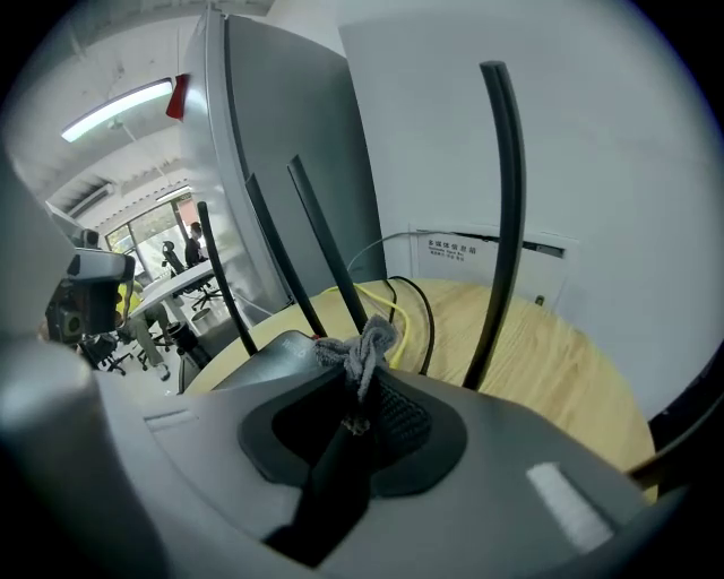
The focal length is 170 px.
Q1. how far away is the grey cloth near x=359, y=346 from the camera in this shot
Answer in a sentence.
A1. Along the camera's viewing axis, the grey cloth near x=359, y=346 is 10.8 centimeters out.

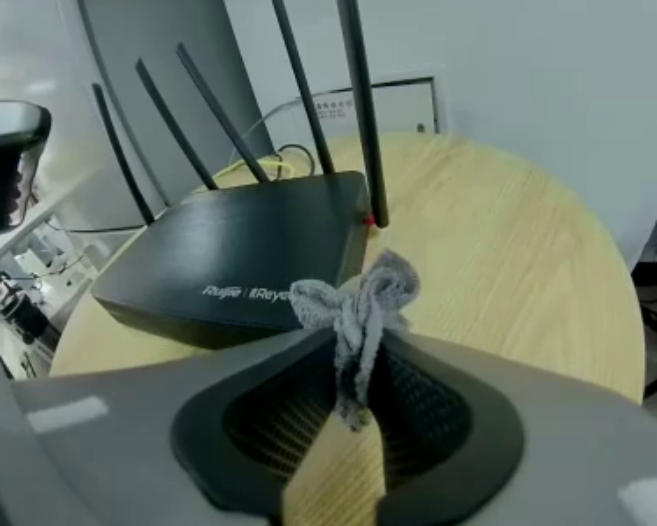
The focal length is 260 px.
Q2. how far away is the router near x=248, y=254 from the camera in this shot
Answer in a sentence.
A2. Along the camera's viewing axis, the router near x=248, y=254 is 19.0 centimeters out.

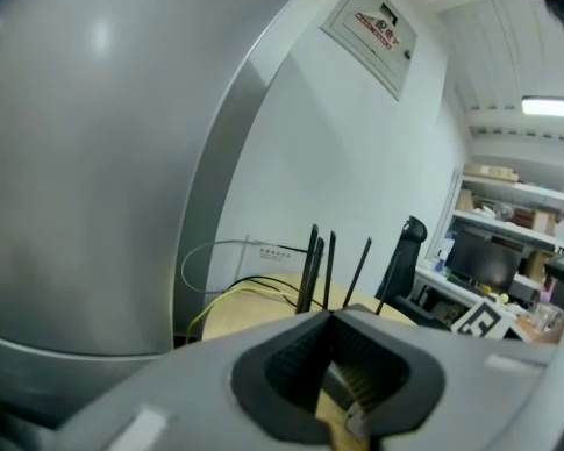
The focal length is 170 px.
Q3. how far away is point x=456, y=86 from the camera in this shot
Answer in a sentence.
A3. Along the camera's viewing axis, point x=456, y=86 is 99.5 centimeters out.

